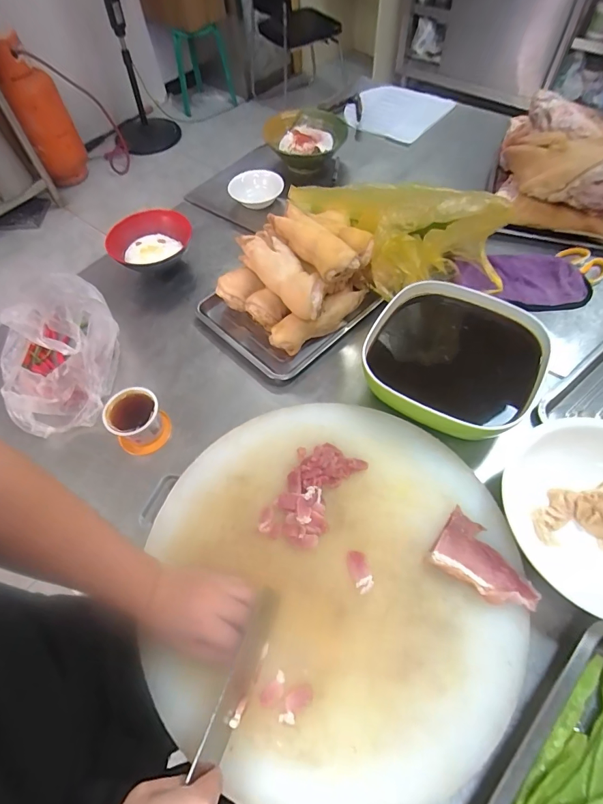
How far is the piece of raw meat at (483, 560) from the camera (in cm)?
48.4
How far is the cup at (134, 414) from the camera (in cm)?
63.2
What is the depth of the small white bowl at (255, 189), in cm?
96.2
